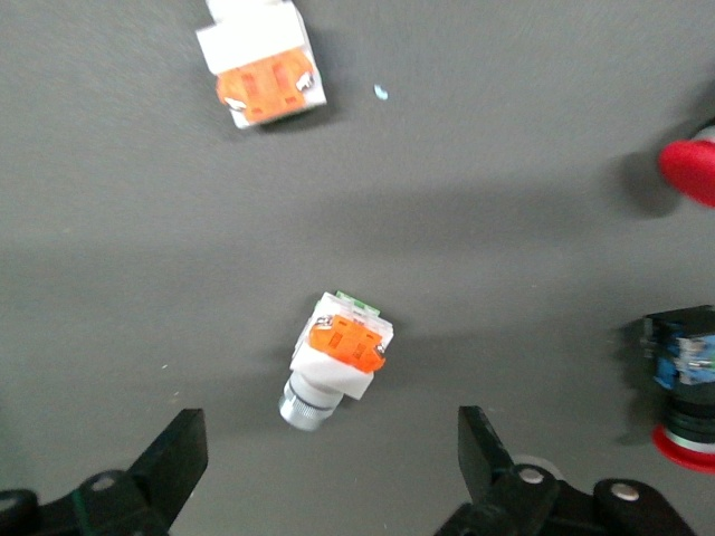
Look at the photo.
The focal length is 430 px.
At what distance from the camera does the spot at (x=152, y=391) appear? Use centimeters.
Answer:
23.3cm
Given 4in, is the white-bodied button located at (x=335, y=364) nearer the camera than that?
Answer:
No
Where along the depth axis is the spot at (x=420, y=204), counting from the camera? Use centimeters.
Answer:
20.2cm
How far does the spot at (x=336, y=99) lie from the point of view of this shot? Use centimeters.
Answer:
18.8cm
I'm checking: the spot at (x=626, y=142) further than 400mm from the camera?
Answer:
No
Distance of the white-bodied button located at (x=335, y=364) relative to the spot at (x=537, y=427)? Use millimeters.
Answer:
127mm
